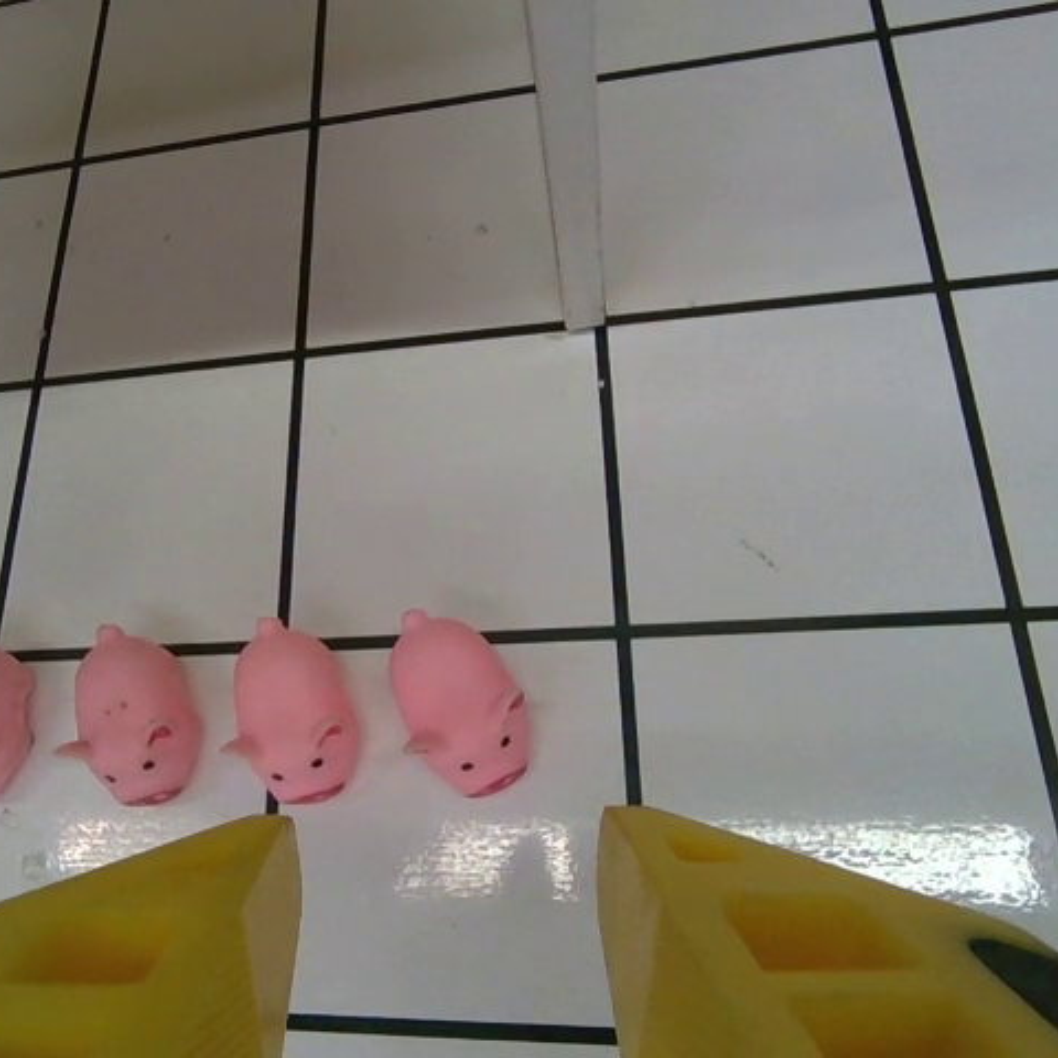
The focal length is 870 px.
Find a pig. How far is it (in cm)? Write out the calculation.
Pixel: (298, 726)
Edge pixels: (284, 801), (308, 635)
Apparent size = √((308 − 284)² + (801 − 635)²) = 168 px
Real size ≈ 4.4 cm
Distance from the camera = focal length × real size / apparent size = 870 × 4.4 / 168 = 22.8 cm
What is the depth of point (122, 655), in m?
0.244
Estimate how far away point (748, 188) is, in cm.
28.1
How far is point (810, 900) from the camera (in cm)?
6.9
